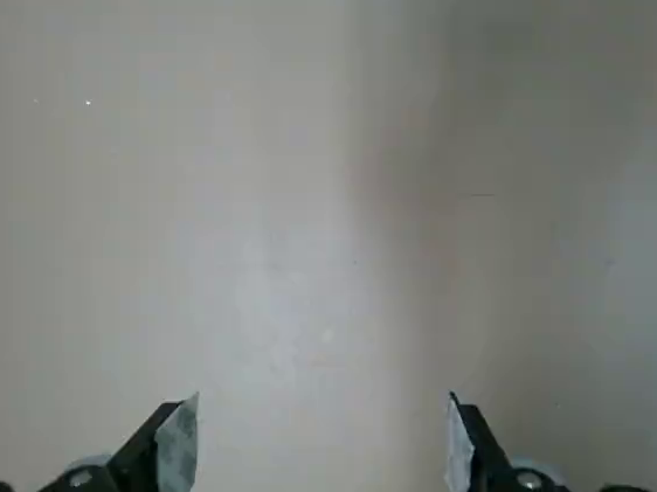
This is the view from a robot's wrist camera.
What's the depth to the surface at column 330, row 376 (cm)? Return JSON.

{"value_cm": 45.7}

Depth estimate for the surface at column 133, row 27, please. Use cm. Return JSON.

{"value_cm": 42.1}

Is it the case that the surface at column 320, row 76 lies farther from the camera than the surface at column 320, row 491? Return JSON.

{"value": false}

